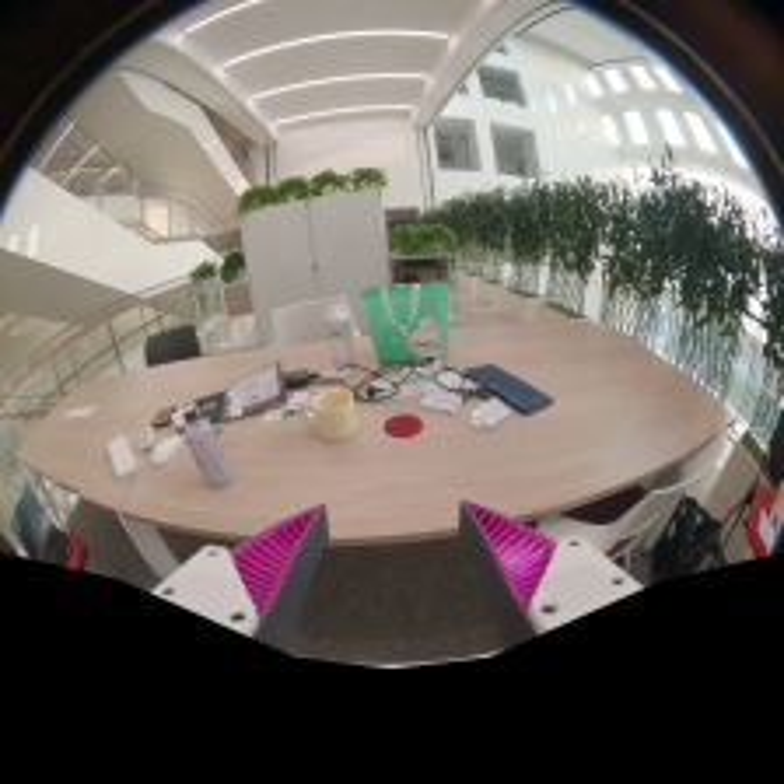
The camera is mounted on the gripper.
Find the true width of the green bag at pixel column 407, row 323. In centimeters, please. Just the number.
25.2
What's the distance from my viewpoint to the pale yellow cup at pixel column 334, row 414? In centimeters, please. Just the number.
63.7
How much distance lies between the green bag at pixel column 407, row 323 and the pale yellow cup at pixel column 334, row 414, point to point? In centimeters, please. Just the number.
45.1
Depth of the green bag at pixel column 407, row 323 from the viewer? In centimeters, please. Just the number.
96.1
